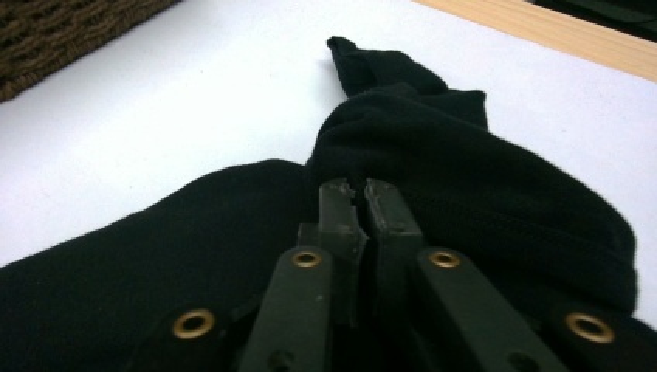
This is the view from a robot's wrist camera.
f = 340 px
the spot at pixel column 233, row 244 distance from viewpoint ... 15.9cm
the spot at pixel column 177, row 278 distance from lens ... 14.8cm
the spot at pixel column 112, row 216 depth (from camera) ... 18.8cm
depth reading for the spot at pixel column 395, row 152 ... 13.8cm
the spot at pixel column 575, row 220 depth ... 12.2cm
